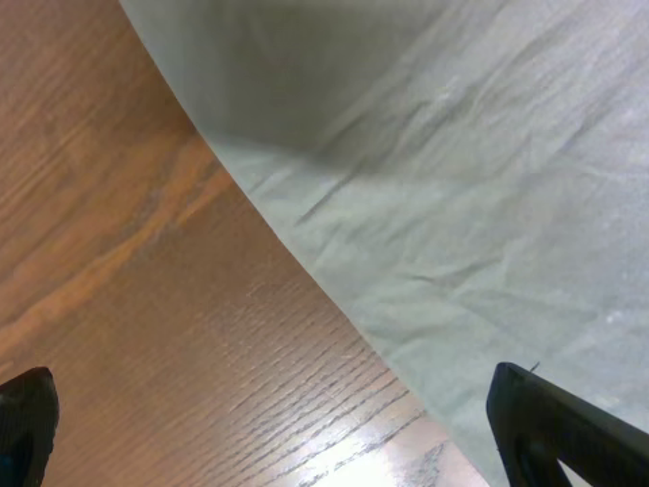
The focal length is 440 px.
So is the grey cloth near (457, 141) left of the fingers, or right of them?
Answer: right
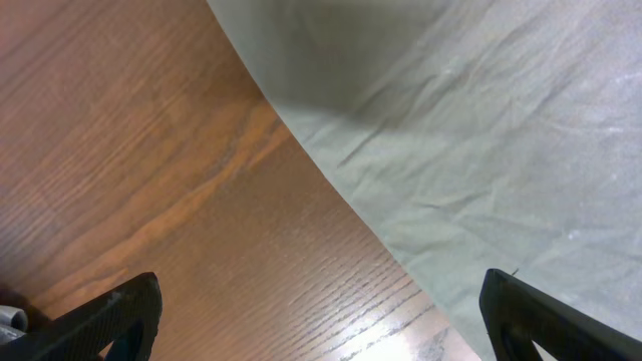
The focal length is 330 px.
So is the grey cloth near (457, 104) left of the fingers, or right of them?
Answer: right
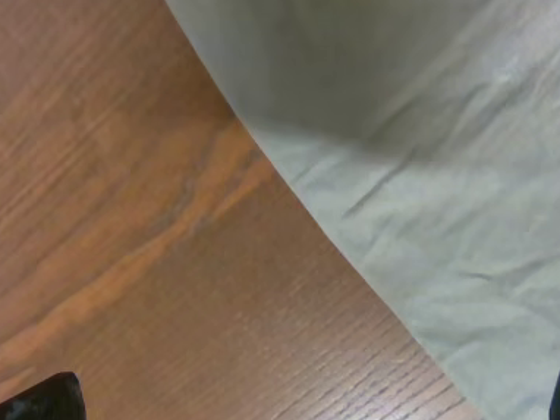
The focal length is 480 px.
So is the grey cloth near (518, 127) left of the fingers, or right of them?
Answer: right
